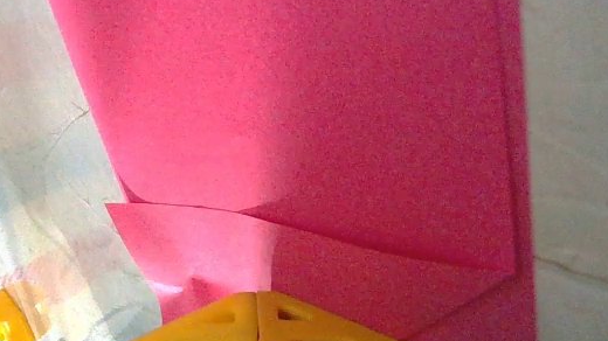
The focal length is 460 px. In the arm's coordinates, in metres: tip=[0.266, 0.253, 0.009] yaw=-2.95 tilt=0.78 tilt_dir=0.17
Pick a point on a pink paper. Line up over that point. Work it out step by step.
Pink paper: pixel (292, 35)
Where the gripper would land: (266, 312)
Offset right in the image ≈ 0.008 m
Offset up in the image ≈ 0.058 m
Image right, in the arm's axes = (cos(yaw), sin(yaw)) = (cos(-2.95), sin(-2.95)) = (-0.982, -0.190)
Image up, in the arm's axes = (-sin(yaw), cos(yaw)) = (0.190, -0.982)
Move = offset right × image right + offset up × image up = 0.008 × (-0.982, -0.190) + 0.058 × (0.190, -0.982) = (0.003, -0.058) m
New position = tip + move = (0.266, 0.253) + (0.003, -0.058) = (0.269, 0.195) m
Length of the move = √(0.003² + (-0.058)²) = 0.058 m
Lined up to begin with (within 0.02 m)? 0.058 ≥ 0.02, so no
